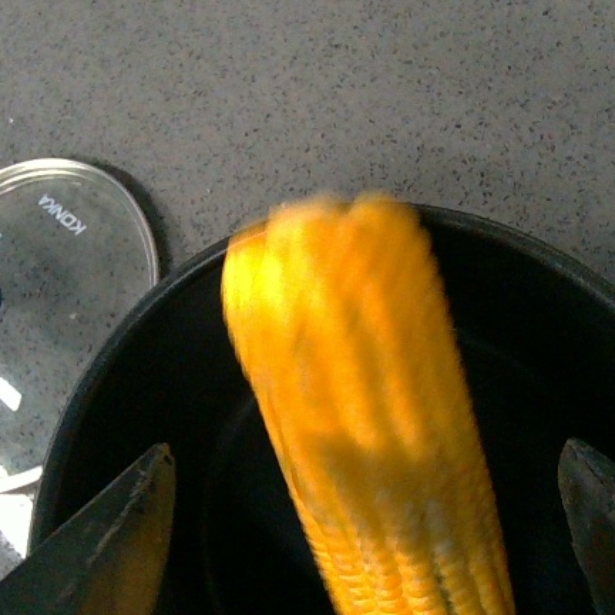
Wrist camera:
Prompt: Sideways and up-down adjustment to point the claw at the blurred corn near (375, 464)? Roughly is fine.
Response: right 0 centimeters / down 2 centimeters

